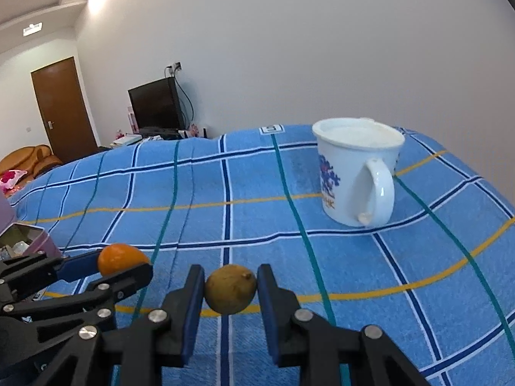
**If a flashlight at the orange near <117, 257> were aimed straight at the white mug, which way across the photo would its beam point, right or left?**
Right.

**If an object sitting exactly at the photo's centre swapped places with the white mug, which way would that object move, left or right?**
Right.

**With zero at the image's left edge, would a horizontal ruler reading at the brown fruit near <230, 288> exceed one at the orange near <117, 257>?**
Yes.

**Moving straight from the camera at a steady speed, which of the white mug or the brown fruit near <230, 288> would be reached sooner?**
The brown fruit.

